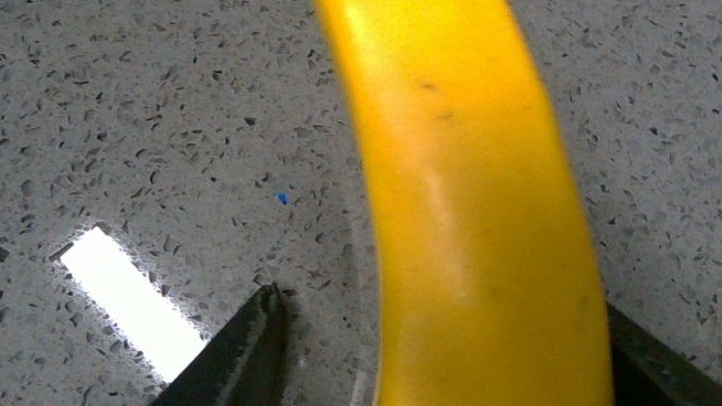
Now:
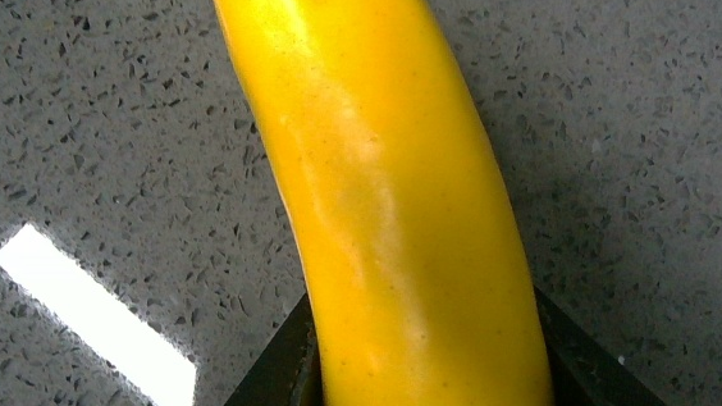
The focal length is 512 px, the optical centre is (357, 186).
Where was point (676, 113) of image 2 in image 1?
out of view
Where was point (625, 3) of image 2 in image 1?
out of view
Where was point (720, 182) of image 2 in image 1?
out of view
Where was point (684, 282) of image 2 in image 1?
out of view
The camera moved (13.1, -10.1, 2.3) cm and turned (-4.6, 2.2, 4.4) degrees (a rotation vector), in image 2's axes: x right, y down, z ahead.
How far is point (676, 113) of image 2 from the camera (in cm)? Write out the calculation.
Match in image 1: out of view, so can't triangulate
Depth ≈ 12.2 cm
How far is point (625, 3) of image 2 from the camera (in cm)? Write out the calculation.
Match in image 1: out of view, so can't triangulate
Depth ≈ 12.7 cm
